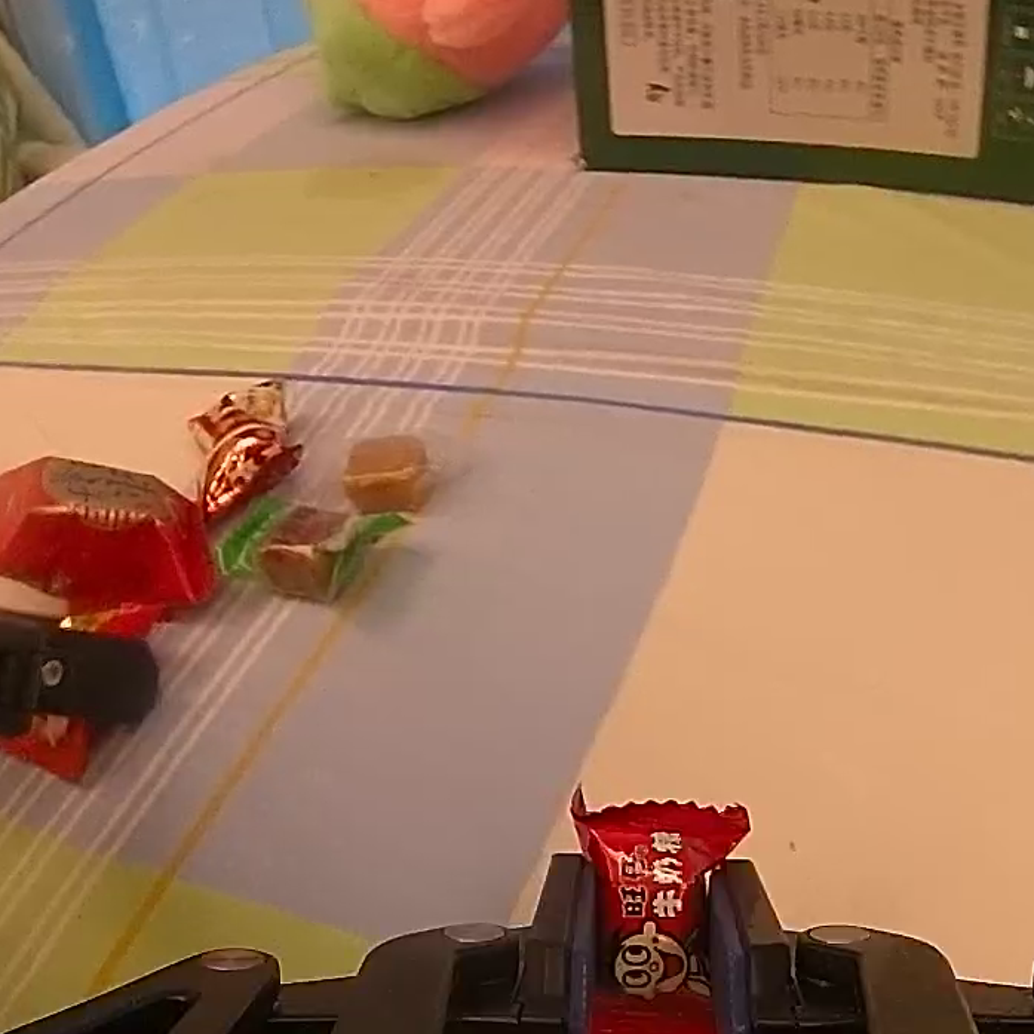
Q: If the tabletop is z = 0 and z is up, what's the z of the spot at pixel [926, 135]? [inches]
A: About 1.0 inches
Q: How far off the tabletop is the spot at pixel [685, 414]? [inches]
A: About 0.0 inches
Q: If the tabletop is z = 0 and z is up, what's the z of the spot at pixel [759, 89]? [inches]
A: About 1.5 inches
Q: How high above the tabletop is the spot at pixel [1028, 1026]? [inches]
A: About 3.7 inches
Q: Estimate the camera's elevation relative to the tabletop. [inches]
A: About 7.0 inches
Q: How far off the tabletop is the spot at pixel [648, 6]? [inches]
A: About 2.9 inches
